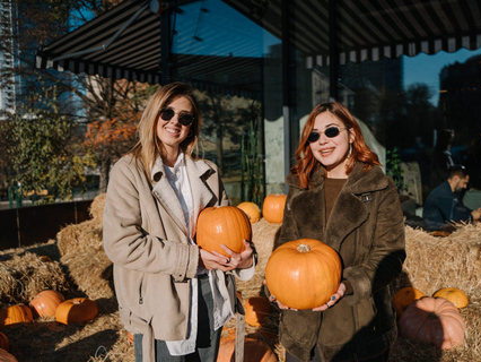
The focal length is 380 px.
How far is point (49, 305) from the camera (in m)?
4.21
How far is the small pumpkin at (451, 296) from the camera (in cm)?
353.8
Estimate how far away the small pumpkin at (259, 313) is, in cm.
357.5
